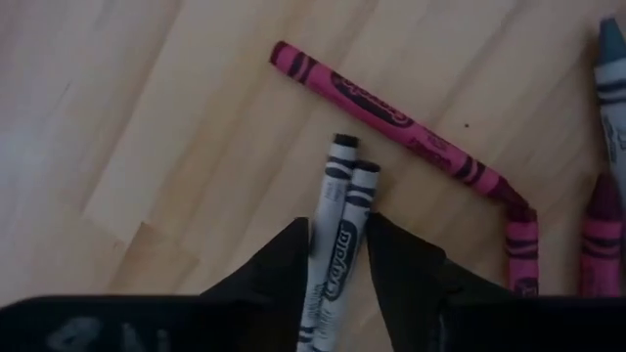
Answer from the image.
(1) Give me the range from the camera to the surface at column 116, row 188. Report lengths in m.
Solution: 0.115 m
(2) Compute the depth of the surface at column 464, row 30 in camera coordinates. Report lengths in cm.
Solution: 9.3 cm
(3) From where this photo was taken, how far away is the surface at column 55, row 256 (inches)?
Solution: 4.9 in
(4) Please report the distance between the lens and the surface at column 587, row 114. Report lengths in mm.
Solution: 93 mm
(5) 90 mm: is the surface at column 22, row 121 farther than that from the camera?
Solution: yes
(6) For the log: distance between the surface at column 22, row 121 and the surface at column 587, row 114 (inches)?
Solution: 7.5 in
